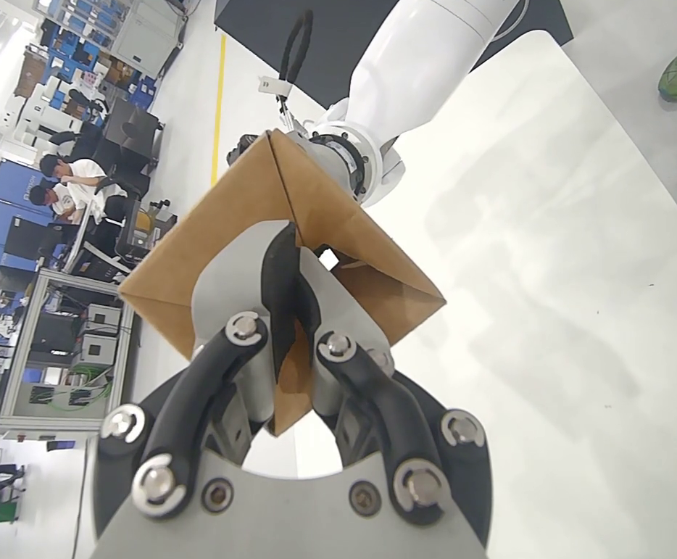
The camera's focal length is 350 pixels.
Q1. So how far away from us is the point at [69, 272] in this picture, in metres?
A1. 2.744 meters

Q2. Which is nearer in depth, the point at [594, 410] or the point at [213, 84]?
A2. the point at [594, 410]

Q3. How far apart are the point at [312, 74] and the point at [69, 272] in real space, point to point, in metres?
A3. 2.891 meters

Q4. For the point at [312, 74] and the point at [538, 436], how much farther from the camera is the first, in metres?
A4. 0.697 meters

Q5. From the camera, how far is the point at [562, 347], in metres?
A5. 0.409 meters

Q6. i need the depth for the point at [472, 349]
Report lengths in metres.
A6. 0.474 meters

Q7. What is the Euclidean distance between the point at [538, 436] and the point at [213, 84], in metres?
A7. 4.041 meters

